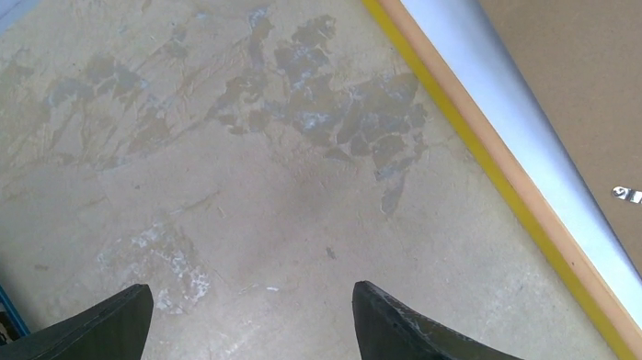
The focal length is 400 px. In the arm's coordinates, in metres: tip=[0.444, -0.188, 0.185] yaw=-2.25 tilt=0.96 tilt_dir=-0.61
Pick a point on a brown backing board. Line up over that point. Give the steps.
Brown backing board: at (579, 41)
Going straight down, the gripper lands at: (281, 281)
Offset right in the image ≈ 0.235 m
Offset up in the image ≈ 0.188 m
Image right, in the arm's axes = (cos(yaw), sin(yaw)) = (cos(-2.25), sin(-2.25)) = (-0.628, -0.778)
Image up, in the arm's axes = (-sin(yaw), cos(yaw)) = (0.778, -0.628)
Move = offset right * image right + offset up * image up = 0.235 * (-0.628, -0.778) + 0.188 * (0.778, -0.628) = (-0.001, -0.301) m
Goal = tip + move = (0.444, -0.188) + (-0.001, -0.301) = (0.443, -0.489) m
Distance to move = sqrt((-0.001)^2 + (-0.301)^2) = 0.301 m
Lined up before the move (within 0.02 m)? 0.301 >= 0.02, so no
